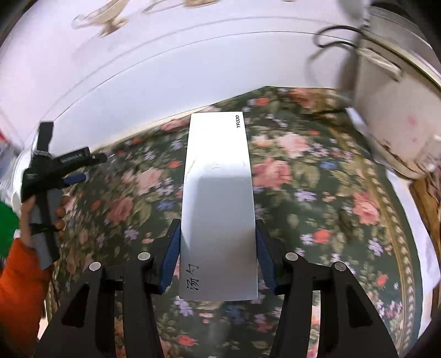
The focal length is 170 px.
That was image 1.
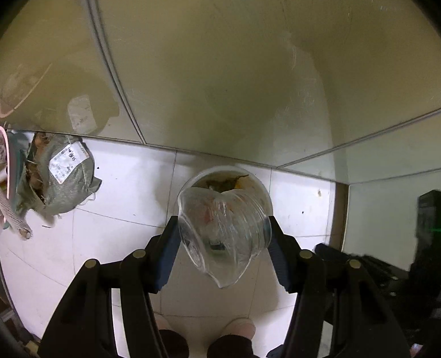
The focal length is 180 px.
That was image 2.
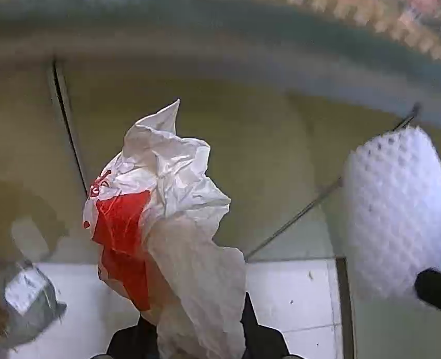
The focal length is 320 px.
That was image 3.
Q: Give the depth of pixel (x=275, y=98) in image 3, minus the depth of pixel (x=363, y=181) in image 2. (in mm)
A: -183 mm
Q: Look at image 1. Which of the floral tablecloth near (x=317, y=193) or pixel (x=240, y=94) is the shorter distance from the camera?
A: the floral tablecloth near (x=317, y=193)
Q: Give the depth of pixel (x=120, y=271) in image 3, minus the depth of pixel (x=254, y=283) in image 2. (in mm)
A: -394 mm
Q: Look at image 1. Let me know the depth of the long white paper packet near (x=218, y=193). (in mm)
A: around 116 mm
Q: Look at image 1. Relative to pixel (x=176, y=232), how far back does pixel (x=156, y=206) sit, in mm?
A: around 145 mm
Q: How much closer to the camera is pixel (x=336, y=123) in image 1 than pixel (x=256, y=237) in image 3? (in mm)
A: 415 mm
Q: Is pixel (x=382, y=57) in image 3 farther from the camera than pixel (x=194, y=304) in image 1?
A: yes
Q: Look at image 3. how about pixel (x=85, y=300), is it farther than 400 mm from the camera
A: yes
